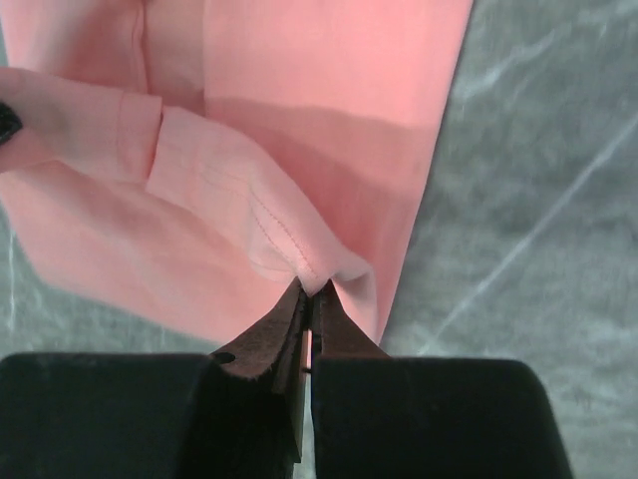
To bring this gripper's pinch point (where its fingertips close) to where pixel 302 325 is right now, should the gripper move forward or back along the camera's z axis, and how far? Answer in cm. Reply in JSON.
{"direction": "back", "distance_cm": 4.7}

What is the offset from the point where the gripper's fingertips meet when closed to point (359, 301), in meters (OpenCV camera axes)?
(0.021, 0.012, 0.036)

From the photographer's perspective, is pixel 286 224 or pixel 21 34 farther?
pixel 21 34

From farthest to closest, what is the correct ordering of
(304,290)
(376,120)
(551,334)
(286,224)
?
(551,334) > (376,120) > (286,224) > (304,290)

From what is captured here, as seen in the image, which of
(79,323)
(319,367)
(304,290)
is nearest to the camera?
(319,367)

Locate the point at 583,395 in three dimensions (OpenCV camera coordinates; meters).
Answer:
(0.143, 0.088, 0.215)

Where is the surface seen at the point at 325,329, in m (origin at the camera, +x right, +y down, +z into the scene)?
(0.000, 0.022, 0.093)

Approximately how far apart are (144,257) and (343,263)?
0.132m

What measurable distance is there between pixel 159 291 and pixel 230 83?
0.440ft

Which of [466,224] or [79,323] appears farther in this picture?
[79,323]

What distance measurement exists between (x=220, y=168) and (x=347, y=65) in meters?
0.072

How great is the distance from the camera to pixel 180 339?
0.926 ft

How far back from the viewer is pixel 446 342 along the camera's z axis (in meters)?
0.225

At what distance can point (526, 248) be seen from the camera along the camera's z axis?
0.624 ft

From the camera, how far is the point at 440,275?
0.208m

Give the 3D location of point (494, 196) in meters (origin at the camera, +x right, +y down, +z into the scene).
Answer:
(0.079, -0.020, 0.184)

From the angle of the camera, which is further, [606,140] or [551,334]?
[551,334]

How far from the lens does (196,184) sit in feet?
0.585

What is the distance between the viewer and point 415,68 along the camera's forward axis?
0.166 meters

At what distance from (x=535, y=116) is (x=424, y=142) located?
4.7 cm

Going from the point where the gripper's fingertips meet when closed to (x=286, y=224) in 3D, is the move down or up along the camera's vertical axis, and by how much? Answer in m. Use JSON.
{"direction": "up", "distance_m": 0.024}

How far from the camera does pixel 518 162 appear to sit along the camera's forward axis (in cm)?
17.5

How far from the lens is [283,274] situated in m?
0.173

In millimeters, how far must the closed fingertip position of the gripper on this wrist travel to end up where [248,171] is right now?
55

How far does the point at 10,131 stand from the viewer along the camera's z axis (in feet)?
0.576

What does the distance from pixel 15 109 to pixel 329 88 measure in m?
0.144

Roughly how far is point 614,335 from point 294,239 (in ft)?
0.563
